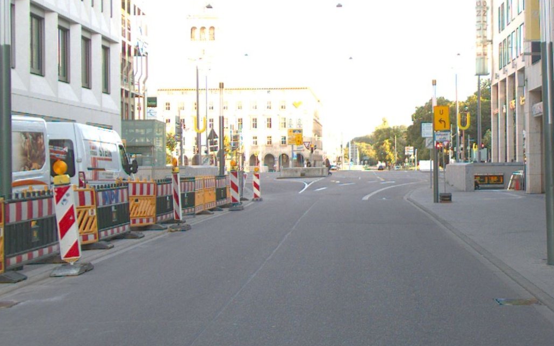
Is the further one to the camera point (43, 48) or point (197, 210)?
point (43, 48)

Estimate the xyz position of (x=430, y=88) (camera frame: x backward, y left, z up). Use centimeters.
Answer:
(-3250, -581, 303)

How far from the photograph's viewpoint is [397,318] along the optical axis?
882 centimetres

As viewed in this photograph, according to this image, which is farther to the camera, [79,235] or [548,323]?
[79,235]

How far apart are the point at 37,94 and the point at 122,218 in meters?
12.9

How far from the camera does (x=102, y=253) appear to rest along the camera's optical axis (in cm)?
1601

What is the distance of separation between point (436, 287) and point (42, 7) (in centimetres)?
2215

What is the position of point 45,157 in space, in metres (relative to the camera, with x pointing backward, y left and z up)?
(-18.09, 4.65, 0.31)

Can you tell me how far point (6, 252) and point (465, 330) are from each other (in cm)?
664

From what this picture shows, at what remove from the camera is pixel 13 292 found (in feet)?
37.4

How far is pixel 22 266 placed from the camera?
41.4 ft

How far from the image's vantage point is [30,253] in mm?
12848

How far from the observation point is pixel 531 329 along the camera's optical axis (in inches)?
323

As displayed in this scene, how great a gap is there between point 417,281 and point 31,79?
20.3m

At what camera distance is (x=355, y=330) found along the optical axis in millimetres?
8237

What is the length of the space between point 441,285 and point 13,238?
5879 mm

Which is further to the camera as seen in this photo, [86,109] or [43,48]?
[86,109]

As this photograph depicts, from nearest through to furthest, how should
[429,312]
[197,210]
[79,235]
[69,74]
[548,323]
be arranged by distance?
[548,323] < [429,312] < [79,235] < [197,210] < [69,74]

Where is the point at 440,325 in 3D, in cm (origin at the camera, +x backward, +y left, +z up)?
(-842, -161, -143)

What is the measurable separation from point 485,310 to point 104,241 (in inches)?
360

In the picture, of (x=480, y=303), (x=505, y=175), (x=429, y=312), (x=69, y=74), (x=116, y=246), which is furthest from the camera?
(x=505, y=175)

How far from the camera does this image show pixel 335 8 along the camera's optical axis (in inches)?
1922

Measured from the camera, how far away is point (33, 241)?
42.5ft
